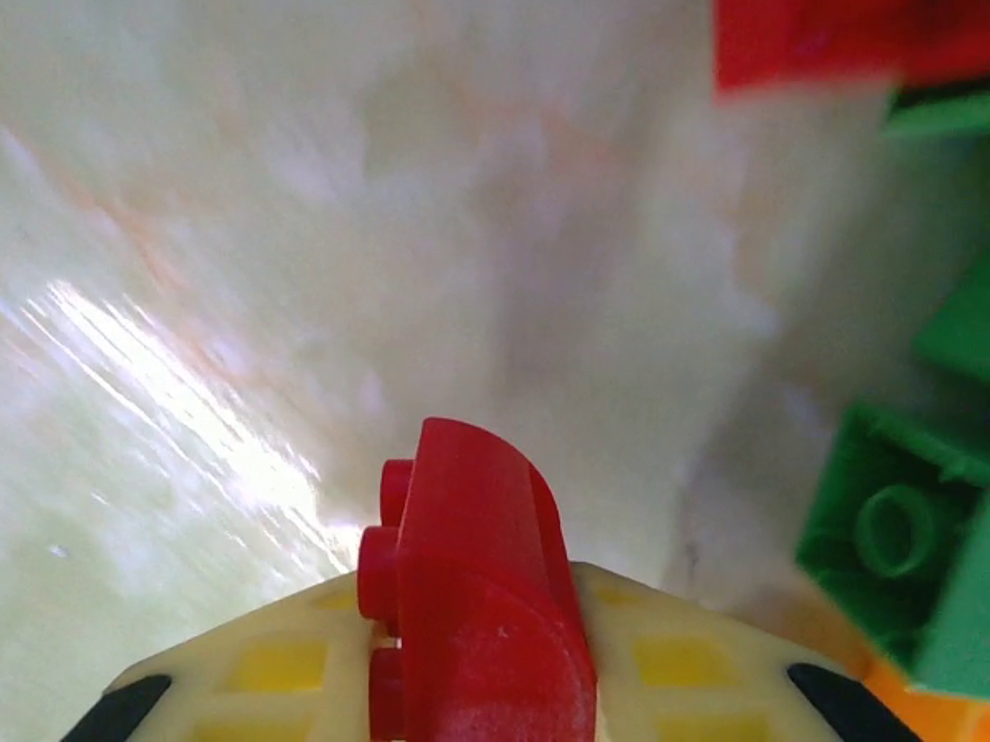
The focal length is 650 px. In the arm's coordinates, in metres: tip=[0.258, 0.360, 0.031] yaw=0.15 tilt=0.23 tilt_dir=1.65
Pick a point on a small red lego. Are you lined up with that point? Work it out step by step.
Small red lego: pixel (471, 608)
Where the gripper would land: (477, 598)
Offset right in the image ~ -0.001 m
Offset up in the image ~ 0.016 m
Image right, in the arm's axes = (cos(yaw), sin(yaw)) = (cos(0.15), sin(0.15)) = (0.989, 0.149)
Image up, in the arm's axes = (-sin(yaw), cos(yaw)) = (-0.149, 0.989)
Move = offset right * image right + offset up * image up = -0.001 * (0.989, 0.149) + 0.016 * (-0.149, 0.989) = (-0.003, 0.016) m
New position = tip + move = (0.258, 0.360) + (-0.003, 0.016) = (0.255, 0.376) m
Length of the move = sqrt((-0.003)**2 + 0.016**2) = 0.016 m
Lined up (within 0.02 m)? 0.016 < 0.02, so yes
